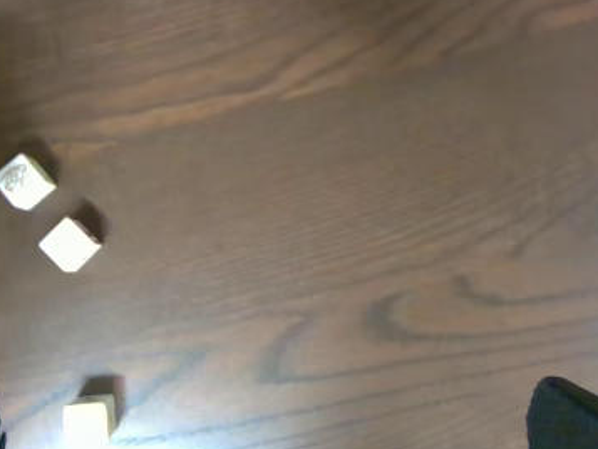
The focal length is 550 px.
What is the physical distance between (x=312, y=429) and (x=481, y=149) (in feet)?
0.88

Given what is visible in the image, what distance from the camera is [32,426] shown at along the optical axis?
413mm

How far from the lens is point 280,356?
17.24 inches

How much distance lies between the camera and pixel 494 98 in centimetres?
47.5

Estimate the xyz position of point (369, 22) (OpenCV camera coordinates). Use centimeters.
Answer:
(5.9, -17.3, 47.0)

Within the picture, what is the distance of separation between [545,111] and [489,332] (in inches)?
7.62

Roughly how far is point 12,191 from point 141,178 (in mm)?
99

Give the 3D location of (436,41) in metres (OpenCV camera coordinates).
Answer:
(0.117, -0.157, 0.475)

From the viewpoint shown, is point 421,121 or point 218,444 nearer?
point 218,444

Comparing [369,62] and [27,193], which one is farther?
[369,62]

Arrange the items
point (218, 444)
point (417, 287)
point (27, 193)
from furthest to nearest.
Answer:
point (417, 287), point (218, 444), point (27, 193)

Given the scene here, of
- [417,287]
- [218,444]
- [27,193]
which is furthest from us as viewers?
[417,287]

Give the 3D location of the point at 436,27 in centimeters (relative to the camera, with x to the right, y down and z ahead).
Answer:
(11.7, -16.9, 47.6)

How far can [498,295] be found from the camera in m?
0.46

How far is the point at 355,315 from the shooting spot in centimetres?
44.7

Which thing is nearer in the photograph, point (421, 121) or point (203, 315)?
point (203, 315)

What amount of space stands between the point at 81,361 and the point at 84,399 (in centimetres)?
3.1

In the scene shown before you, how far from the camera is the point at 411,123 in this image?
466mm

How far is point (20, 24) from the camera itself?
439 mm

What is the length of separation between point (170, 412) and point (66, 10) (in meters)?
0.34

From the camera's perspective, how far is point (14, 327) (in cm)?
41.8

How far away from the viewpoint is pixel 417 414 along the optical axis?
445 millimetres

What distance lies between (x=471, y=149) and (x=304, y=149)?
14.1cm
